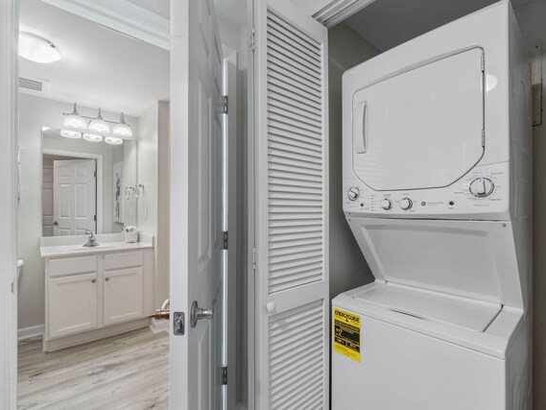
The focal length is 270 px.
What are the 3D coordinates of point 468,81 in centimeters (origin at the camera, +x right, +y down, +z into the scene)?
(70, -44, 98)

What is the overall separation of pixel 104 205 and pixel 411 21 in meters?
3.62

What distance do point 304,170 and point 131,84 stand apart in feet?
7.87

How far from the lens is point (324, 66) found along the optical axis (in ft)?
4.62

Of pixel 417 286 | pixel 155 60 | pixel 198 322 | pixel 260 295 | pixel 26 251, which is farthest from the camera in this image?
pixel 26 251

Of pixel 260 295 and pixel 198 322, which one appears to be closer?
pixel 198 322

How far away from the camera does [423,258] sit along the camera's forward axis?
4.14 ft

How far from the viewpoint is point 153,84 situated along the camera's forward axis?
9.14ft

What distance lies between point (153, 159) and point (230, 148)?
6.84ft

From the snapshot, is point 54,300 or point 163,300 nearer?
point 54,300

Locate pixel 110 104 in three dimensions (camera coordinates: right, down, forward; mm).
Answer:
(-1930, -1199, 3285)

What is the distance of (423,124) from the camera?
3.57ft

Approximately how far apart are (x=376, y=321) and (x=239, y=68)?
5.08 feet

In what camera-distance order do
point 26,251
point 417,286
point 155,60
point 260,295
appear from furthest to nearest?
point 26,251, point 155,60, point 417,286, point 260,295

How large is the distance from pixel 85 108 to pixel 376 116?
11.5 ft

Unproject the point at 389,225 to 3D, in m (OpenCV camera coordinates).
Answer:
(0.54, 0.09, 1.27)

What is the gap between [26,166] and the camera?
2956 mm

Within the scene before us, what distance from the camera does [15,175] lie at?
1060 millimetres

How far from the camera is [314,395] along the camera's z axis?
1.35 meters

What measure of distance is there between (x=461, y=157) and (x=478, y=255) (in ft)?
1.35

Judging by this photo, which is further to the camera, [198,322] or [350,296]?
[350,296]

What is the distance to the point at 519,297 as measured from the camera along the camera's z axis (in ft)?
3.57

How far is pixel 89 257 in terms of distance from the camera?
2862 mm
